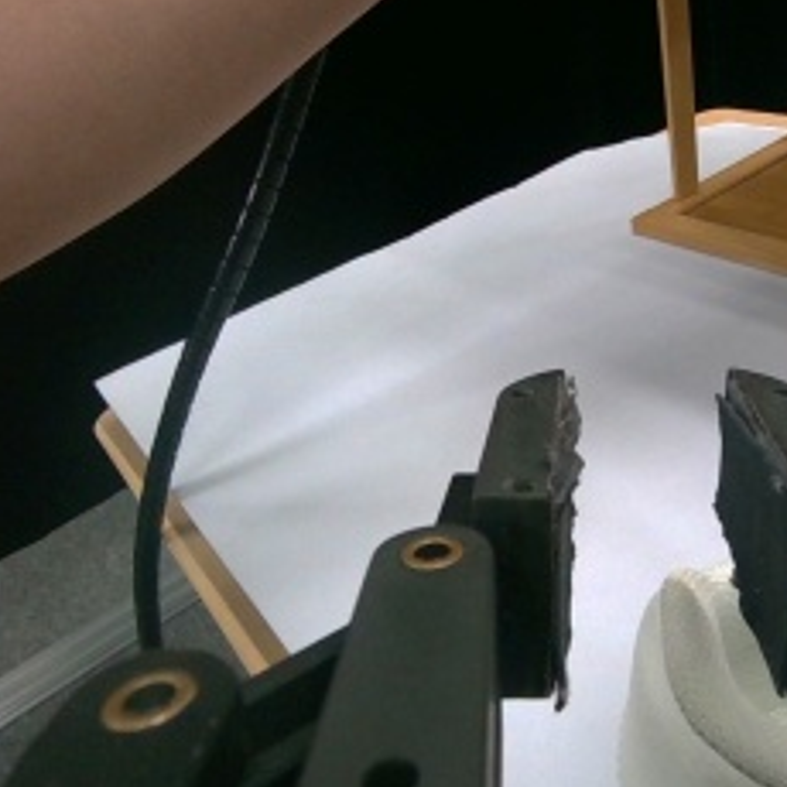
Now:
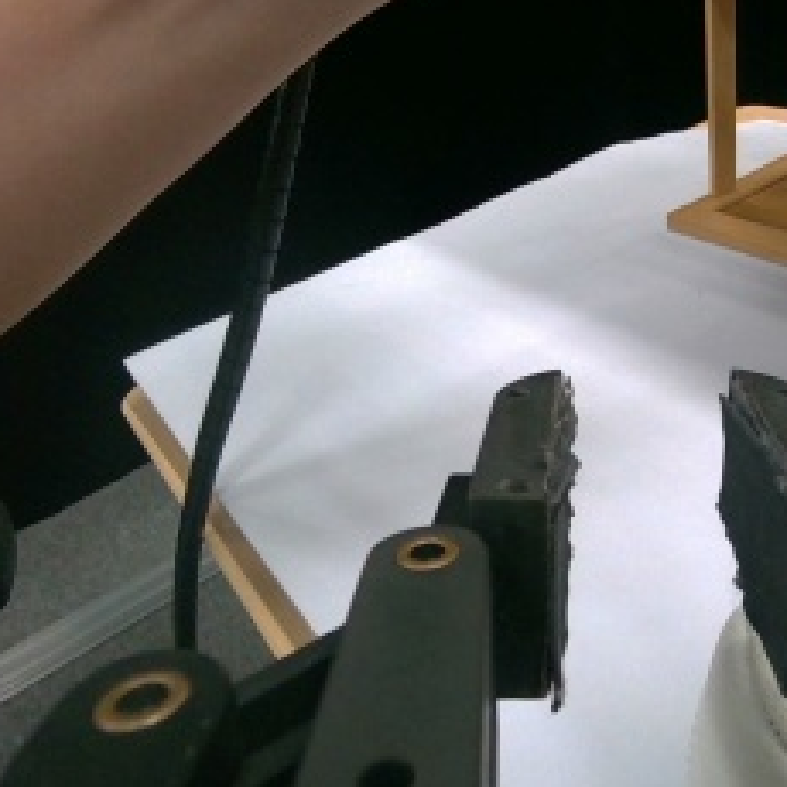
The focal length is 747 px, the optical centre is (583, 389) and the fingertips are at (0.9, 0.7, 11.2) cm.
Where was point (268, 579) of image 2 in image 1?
[236, 591]
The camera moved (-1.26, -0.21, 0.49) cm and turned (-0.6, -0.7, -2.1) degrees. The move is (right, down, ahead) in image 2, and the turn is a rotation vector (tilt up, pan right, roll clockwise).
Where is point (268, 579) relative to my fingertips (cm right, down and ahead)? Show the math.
In image 1: (236, 591)
Lens distortion: small
Without the rotation = (236, 591) rotated by (0.6, 0.7, 2.1) degrees = (241, 569)
Disparity in x = 241 - 268 = -27 px
Pixels from centre = 241 - 583 = -342 px
Depth = (focal length * move right - pixels from centre * move ahead) / disparity = (747 * (-1.26) - (-342) * 0.49) / (-27) = (-941.22 - (-167.58)) / (-27) = -773.64 / (-27) = 28.7 cm
Right of the camera ≈ -12.2 cm
Down from the camera ≈ 7.4 cm
From the fingertips = (right, down, depth) - fingertips = (-12.2, 7.4, 28.7) - (0.9, 0.7, 11.2) = (-13.1, 6.7, 17.5) cm
Would closing now pinch that exact spot? no
